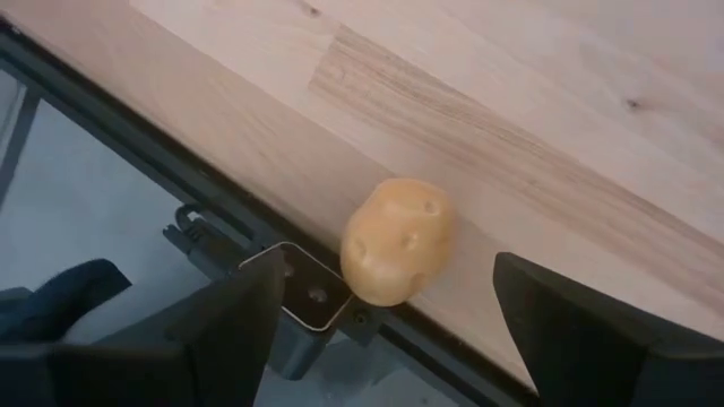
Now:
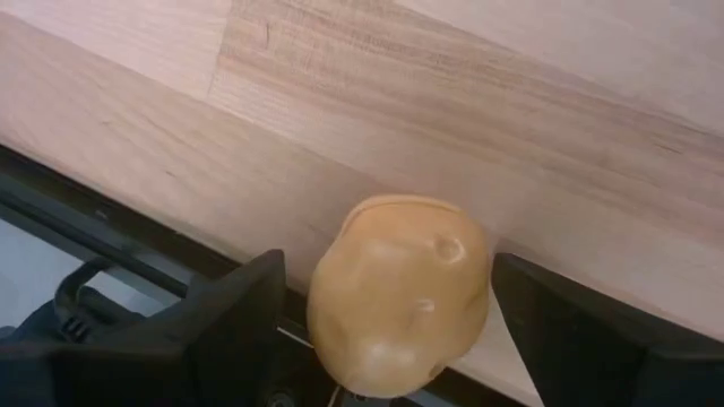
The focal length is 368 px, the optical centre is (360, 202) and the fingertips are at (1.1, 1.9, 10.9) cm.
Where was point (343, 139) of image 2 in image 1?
[378, 146]
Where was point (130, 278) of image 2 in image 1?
[215, 220]
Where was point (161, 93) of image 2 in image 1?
[267, 100]
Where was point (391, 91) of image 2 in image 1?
[413, 121]
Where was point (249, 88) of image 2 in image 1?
[325, 106]
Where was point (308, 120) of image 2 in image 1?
[359, 131]
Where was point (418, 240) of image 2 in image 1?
[415, 201]
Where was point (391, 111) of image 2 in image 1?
[412, 133]
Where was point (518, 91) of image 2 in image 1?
[487, 131]
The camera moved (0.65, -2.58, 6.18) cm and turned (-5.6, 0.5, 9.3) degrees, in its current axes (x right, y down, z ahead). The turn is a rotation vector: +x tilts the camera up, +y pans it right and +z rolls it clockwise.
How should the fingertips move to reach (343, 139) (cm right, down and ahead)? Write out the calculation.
Match in image 1: (378, 146)
Lens distortion: small
With the camera's turn undone = (378, 146) rotated by (5.6, -0.5, -9.3) degrees = (363, 107)
Shift in y = 107 − 139 = -32 px
Pixels from centre = 107 − 202 = -95 px
Depth = (focal length × move down − pixels from centre × move ahead) / shift = (368 × (-2.58) − (-95) × 6.18) / (-32) = (-949.44 − (-587.1)) / (-32) = -362.34 / (-32) = 11.3 cm
Right of the camera = (x − centre x) × depth / focal length = (343 − 360) × 11.3 / 368 = -0.5 cm
Down from the camera = (y − centre y) × depth / focal length = (139 − 202) × 11.3 / 368 = -1.9 cm
Offset = (right, down, depth) − fingertips = (-0.5, -1.9, 11.3) − (1.1, 1.9, 10.9) = (-1.6, -3.8, 0.4) cm
If I closed now, would that point be between the fingertips? no
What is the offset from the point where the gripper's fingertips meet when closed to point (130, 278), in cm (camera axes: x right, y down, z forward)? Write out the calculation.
Match in image 1: (215, 220)
Lens distortion: small
With the camera's turn undone = (215, 220) rotated by (5.6, -0.5, -9.3) degrees = (214, 208)
Shift in x = 214 − 130 = 84 px
Pixels from centre = 214 − 360 = -146 px
Depth = (focal length × move right − pixels from centre × move ahead) / shift = (368 × 0.65 − (-146) × 6.18) / 84 = (239.2 − (-902.28)) / 84 = 1141.48 / 84 = 13.6 cm
Right of the camera = (x − centre x) × depth / focal length = (130 − 360) × 13.6 / 368 = -8.5 cm
Down from the camera = (y − centre y) × depth / focal length = (278 − 202) × 13.6 / 368 = 2.8 cm
Offset = (right, down, depth) − fingertips = (-8.5, 2.8, 13.6) − (1.1, 1.9, 10.9) = (-9.6, 0.9, 2.7) cm
If I closed now, would that point be between the fingertips? no
